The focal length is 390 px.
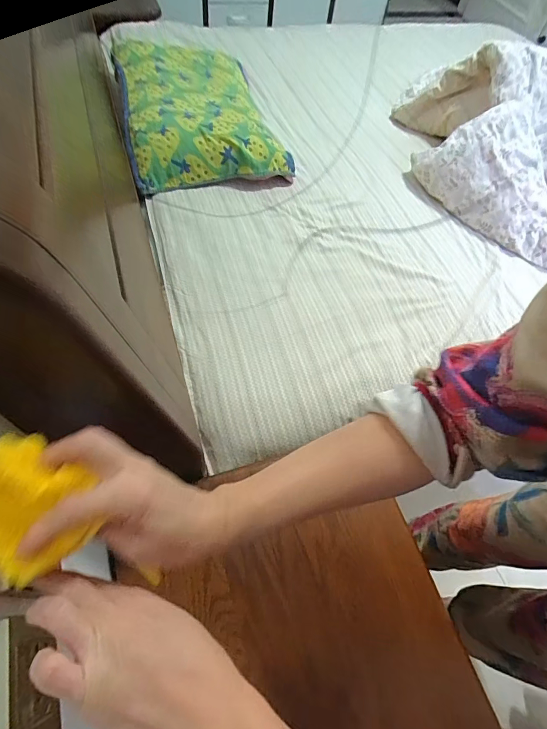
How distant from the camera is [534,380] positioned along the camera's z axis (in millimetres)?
261

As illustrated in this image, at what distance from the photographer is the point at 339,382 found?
0.788 metres

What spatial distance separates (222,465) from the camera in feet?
2.386

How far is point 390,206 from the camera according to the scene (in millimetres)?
1090

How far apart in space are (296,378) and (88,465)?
538 millimetres

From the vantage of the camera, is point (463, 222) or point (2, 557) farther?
point (463, 222)

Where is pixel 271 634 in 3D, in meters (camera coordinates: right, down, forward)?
(-0.003, 0.388, 0.566)

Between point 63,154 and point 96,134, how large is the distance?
0.647 ft

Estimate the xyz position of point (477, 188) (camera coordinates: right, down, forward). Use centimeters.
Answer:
(53.6, -46.3, 103.7)

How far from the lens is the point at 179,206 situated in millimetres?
1007

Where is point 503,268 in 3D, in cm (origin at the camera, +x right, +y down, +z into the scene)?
(58.0, -24.2, 99.5)

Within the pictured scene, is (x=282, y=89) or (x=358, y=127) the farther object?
(x=282, y=89)

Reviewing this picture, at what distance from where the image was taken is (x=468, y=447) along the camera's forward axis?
320 millimetres

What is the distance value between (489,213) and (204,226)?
0.751 metres

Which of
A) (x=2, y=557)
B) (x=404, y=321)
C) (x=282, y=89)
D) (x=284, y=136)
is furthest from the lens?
(x=282, y=89)

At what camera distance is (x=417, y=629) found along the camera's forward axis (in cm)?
59.9

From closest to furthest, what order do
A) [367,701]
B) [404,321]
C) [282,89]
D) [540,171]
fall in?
[367,701], [404,321], [540,171], [282,89]

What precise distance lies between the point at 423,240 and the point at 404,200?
143mm

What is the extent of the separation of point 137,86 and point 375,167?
0.709 metres

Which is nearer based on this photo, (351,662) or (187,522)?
(187,522)

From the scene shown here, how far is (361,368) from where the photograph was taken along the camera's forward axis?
809mm

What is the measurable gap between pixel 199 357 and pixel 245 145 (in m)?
0.629

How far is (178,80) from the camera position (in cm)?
112.8
